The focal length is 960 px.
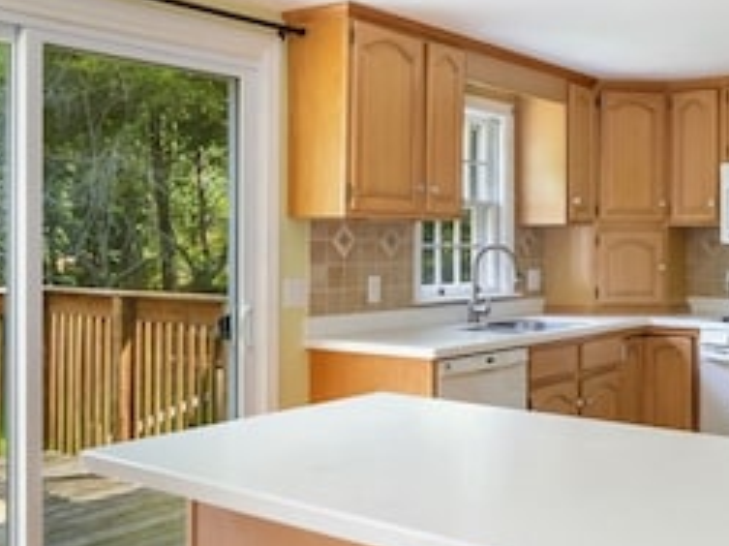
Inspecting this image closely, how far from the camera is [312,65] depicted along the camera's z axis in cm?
358

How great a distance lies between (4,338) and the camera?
2905 mm

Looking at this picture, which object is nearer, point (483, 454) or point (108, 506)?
point (483, 454)

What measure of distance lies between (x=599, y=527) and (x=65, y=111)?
88.0 inches

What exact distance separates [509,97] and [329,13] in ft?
5.24

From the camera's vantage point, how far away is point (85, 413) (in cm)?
316

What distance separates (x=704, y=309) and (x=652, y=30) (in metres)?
2.03

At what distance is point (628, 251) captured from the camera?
5207mm

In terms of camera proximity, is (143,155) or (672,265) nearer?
(143,155)

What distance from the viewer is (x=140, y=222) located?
3.25 m

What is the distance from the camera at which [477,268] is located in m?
4.83

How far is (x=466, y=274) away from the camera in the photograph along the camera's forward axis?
189 inches

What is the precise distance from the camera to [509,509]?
1.46m

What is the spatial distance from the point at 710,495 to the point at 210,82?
2.48 metres

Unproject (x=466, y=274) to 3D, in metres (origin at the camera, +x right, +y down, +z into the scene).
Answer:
(0.52, 0.00, 4.80)

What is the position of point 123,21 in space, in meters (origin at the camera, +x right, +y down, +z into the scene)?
(-0.76, -0.80, 3.06)

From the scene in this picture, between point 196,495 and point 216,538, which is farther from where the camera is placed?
point 216,538

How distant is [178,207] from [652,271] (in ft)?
9.60

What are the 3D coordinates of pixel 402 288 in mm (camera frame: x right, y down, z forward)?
(174, 67, 4261)

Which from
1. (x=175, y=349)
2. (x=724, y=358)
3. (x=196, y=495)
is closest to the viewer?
(x=196, y=495)

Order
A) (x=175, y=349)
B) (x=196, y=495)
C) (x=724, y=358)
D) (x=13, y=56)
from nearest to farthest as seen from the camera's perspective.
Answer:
1. (x=196, y=495)
2. (x=13, y=56)
3. (x=175, y=349)
4. (x=724, y=358)

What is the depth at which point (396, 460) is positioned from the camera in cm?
179

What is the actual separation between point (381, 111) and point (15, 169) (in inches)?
53.2
